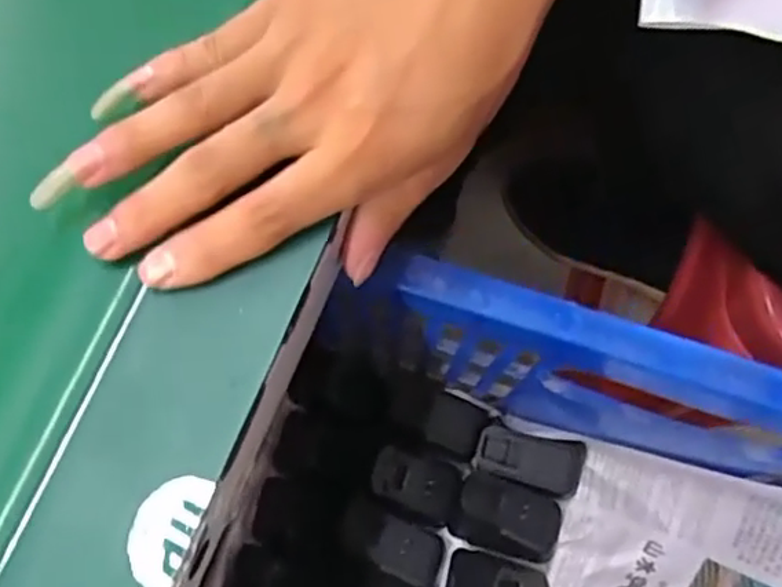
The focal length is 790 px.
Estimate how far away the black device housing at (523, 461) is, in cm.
52.1
